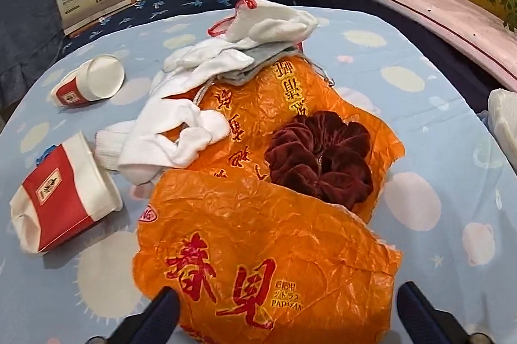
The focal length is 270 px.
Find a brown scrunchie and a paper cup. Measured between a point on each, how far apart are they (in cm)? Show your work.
Brown scrunchie: pixel (316, 155), depth ≈ 15.7 cm
Paper cup: pixel (99, 79), depth ≈ 20.8 cm
Difference across the image ≈ 23.5 cm
Depth difference = 20.8 - 15.7 = 5.1 cm
Straight-line distance = √(difference across the image² + depth difference²) = √(23.5² + 5.1²) = 24.0 cm
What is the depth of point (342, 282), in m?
0.111
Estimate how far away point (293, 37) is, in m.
0.168
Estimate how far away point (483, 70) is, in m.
0.399
